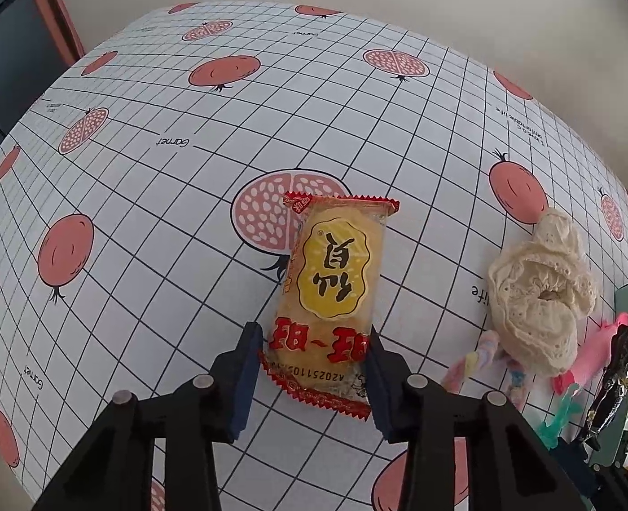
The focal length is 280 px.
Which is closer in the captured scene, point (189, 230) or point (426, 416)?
point (426, 416)

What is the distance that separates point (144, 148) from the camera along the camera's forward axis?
0.179 metres

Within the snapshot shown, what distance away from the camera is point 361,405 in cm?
10.2

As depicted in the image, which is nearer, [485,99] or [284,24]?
[485,99]

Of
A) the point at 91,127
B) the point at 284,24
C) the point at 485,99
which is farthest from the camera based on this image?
the point at 284,24

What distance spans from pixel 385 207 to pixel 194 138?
15.1 centimetres

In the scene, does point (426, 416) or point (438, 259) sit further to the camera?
point (438, 259)

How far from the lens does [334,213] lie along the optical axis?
0.396ft

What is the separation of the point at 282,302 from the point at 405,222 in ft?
0.307

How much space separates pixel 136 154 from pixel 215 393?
0.647ft

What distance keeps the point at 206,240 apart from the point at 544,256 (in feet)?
0.662

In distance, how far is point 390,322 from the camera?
139 mm

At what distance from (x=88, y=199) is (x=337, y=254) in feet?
0.657

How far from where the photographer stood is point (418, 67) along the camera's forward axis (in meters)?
0.232

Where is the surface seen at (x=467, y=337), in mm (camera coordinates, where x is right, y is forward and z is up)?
(89, 136, -47)

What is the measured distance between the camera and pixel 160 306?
137 mm

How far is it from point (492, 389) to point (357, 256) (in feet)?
0.390

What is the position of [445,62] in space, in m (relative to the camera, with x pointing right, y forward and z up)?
(0.159, 0.245, 0.232)

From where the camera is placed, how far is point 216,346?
13.1cm

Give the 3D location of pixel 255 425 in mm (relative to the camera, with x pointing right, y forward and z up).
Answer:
(-29, 117, -85)

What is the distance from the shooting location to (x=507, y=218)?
0.548 ft

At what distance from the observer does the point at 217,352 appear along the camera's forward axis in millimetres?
130

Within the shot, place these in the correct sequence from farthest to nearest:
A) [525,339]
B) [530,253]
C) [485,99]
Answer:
[485,99] > [530,253] > [525,339]
